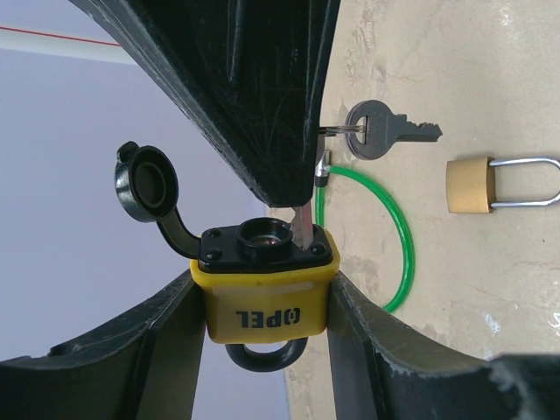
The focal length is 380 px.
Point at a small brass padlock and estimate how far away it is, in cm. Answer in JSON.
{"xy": [471, 172], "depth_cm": 38.1}
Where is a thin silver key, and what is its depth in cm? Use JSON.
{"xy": [388, 127], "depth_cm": 11.8}
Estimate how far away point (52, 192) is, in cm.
61.1
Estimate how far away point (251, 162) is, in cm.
10.0
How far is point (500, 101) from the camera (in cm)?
36.6
